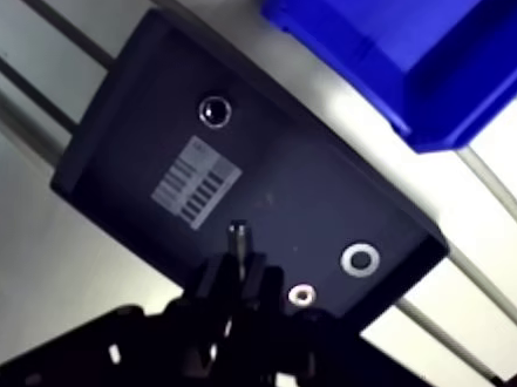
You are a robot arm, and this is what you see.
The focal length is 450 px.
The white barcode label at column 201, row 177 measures 3.5cm across.
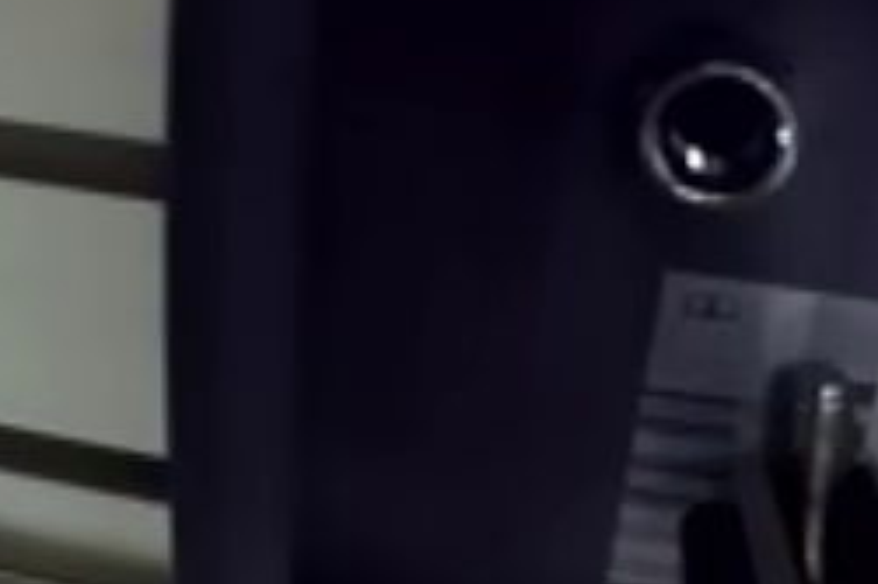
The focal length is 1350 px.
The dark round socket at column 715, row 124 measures 1.7cm across.
